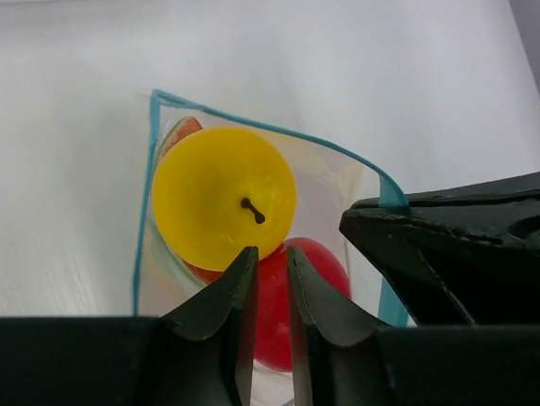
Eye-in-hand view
> What's the z-distance of the spot at [309, 104] from the camera? (in cm) Just the number.
34.8
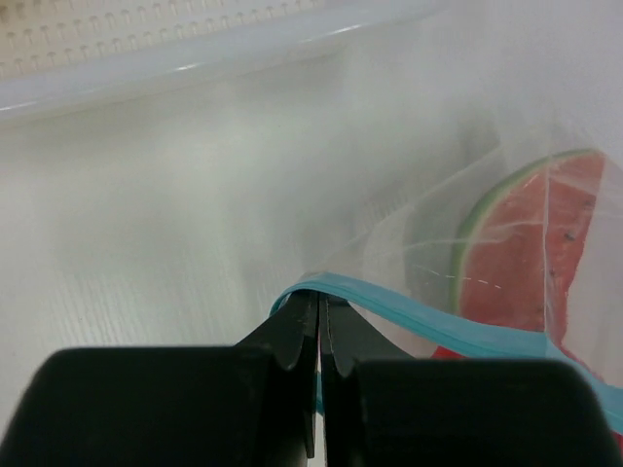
> What's the z-distance of the spot at [296, 21] from the camera? (in cm) Just the number.
23.9
